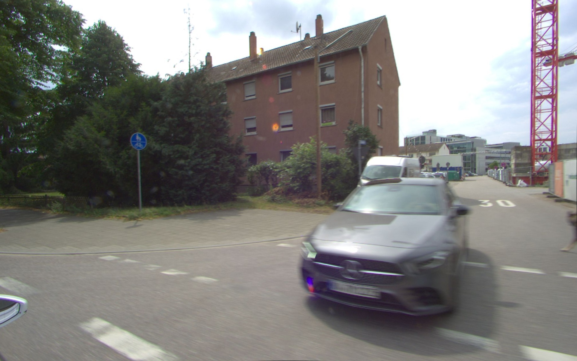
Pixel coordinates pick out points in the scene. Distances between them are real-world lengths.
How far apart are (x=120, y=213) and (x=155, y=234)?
13.2 feet

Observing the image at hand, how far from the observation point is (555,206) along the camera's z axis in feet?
42.2

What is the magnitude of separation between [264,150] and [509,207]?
1595 centimetres

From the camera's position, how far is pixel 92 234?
8390 millimetres

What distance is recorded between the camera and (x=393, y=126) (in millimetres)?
24602

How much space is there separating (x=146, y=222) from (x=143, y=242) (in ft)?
9.36

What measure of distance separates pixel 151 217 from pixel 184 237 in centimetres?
356

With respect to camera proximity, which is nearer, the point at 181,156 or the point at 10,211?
the point at 181,156

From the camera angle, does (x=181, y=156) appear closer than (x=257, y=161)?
Yes

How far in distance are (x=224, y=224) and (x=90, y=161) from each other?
8855 mm

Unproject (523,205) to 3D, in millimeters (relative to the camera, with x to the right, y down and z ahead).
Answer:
(10911, 877, 13695)

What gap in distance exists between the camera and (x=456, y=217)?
3870mm

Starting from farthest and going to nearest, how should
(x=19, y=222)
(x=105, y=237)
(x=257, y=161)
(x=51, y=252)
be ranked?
(x=257, y=161), (x=19, y=222), (x=105, y=237), (x=51, y=252)

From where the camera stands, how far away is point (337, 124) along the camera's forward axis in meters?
19.9

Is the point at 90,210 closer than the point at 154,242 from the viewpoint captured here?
No

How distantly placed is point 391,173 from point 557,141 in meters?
26.4

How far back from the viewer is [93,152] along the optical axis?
12.3 meters

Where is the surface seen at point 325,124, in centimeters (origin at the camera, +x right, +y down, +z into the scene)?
(256, -409, 2036)

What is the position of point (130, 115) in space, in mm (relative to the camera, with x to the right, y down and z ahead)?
(-8219, -3533, 15333)

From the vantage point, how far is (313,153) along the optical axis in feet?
50.2

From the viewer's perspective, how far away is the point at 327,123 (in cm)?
2036

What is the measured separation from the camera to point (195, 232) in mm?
8585

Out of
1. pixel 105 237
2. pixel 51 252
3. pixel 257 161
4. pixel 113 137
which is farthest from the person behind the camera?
pixel 257 161
